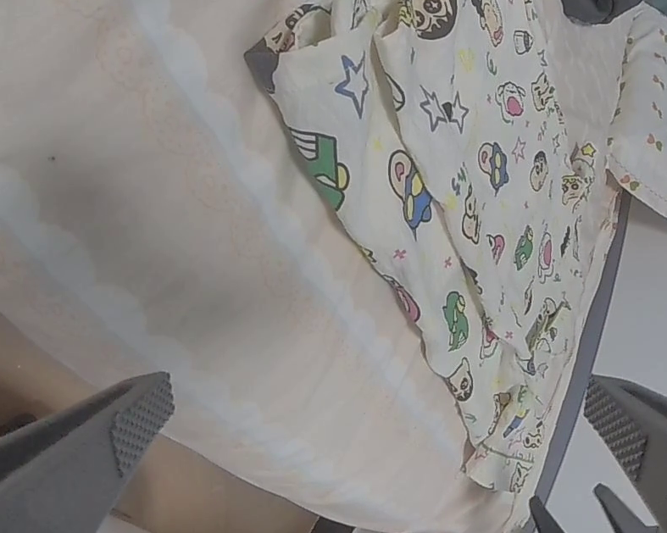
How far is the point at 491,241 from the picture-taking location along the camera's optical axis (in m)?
0.36

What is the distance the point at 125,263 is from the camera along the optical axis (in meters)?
0.15

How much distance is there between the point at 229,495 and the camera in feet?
2.63

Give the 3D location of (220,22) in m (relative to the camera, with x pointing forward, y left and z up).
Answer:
(0.149, 0.045, 0.091)

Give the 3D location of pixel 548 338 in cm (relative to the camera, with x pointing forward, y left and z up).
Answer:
(53.1, -27.1, -10.1)

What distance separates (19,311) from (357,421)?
0.20m

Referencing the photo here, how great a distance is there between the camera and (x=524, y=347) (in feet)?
1.50

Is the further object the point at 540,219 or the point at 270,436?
the point at 540,219

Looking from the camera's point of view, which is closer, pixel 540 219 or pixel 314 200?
pixel 314 200

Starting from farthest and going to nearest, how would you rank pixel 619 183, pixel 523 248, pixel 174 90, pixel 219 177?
pixel 619 183 > pixel 523 248 > pixel 219 177 > pixel 174 90

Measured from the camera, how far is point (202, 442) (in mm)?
227

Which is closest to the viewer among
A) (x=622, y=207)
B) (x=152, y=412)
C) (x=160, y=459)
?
(x=152, y=412)

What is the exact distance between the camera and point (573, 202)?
1.681 ft

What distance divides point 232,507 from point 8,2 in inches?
35.46

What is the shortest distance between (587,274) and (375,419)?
26.60 inches

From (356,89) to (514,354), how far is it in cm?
37.2

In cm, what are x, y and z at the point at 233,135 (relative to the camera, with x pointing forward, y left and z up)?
(16.8, 4.1, 5.1)

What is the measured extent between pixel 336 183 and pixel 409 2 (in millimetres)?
117

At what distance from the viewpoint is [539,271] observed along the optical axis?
0.48 metres

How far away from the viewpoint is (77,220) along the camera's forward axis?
13.7 centimetres

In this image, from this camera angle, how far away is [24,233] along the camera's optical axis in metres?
0.13

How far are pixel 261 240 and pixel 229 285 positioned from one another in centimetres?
2.4

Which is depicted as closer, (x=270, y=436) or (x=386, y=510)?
(x=270, y=436)
